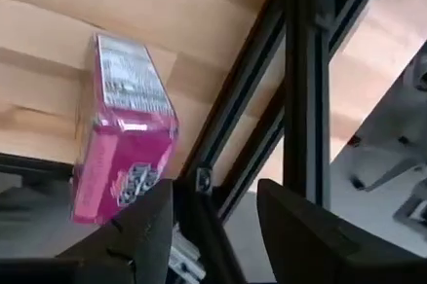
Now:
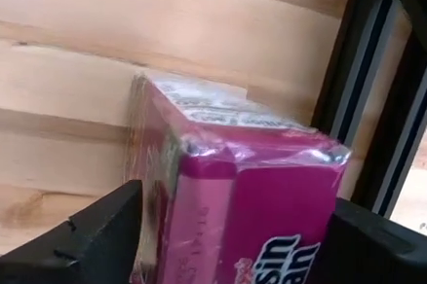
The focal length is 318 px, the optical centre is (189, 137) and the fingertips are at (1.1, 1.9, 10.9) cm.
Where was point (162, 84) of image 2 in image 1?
[104, 58]
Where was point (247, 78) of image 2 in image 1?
[179, 47]
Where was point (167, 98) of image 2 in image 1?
[101, 77]
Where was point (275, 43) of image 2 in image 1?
[204, 25]
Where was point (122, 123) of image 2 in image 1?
[81, 67]
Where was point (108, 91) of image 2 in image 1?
[72, 42]
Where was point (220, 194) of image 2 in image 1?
[110, 140]
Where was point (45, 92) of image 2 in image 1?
[22, 36]
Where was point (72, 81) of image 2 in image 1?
[44, 31]
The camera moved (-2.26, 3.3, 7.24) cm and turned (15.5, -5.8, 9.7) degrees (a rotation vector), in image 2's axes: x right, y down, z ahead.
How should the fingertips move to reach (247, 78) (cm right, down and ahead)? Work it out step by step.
Match in image 1: (179, 47)
Lens distortion: small
Without the rotation = (179, 47) rotated by (-15.5, 5.8, -9.7) degrees = (204, 135)
Disparity in y = 135 - 78 = 57 px
Pixels from centre = 135 - 137 = -2 px
Depth = (focal length * move down - pixels from centre * move ahead) / disparity = (318 * 3.3 - (-2) * 7.24) / 57 = (1049.4 - (-14.48)) / 57 = 1063.88 / 57 = 18.7 cm
Right of the camera = (x - centre x) * depth / focal length = (247 - 189) * 18.7 / 318 = 3.4 cm
Down from the camera = (y - centre y) * depth / focal length = (78 - 137) * 18.7 / 318 = -3.5 cm
From the fingertips = (right, down, depth) - fingertips = (3.4, -3.5, 18.7) - (1.1, 1.9, 10.9) = (2.3, -5.4, 7.8) cm
Would closing now pinch that exact spot? no
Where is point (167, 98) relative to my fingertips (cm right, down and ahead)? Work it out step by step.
Match in image 1: (101, 77)
Lens distortion: small
Without the rotation = (101, 77) rotated by (-15.5, 5.8, -9.7) degrees = (134, 176)
Disparity in y = 176 - 98 = 78 px
Pixels from centre = 176 - 137 = 39 px
Depth = (focal length * move down - pixels from centre * move ahead) / disparity = (318 * 3.3 - 39 * 7.24) / 78 = (1049.4 - 282.36) / 78 = 767.04 / 78 = 9.8 cm
Right of the camera = (x - centre x) * depth / focal length = (167 - 189) * 9.8 / 318 = -0.7 cm
Down from the camera = (y - centre y) * depth / focal length = (98 - 137) * 9.8 / 318 = -1.2 cm
From the fingertips = (right, down, depth) - fingertips = (-0.7, -1.2, 9.8) - (1.1, 1.9, 10.9) = (-1.8, -3.1, -1.1) cm
Would closing now pinch that exact spot? no
